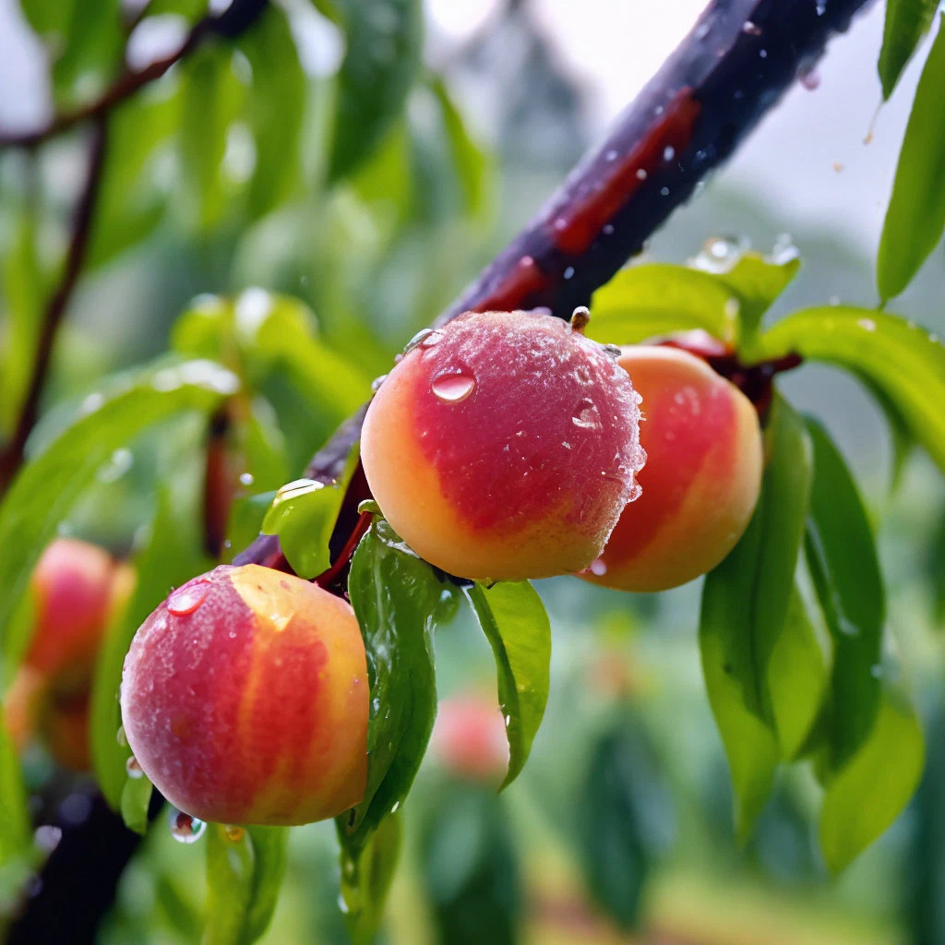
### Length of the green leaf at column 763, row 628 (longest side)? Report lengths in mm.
Around 125 millimeters

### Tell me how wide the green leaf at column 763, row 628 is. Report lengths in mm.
Around 31 millimeters

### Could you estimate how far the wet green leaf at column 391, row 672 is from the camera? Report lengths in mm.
Around 335 millimeters

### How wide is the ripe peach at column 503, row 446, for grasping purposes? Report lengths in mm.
Around 59 millimeters

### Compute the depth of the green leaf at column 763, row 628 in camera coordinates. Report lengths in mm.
Around 409 millimeters

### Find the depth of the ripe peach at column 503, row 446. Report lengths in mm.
Around 316 millimeters

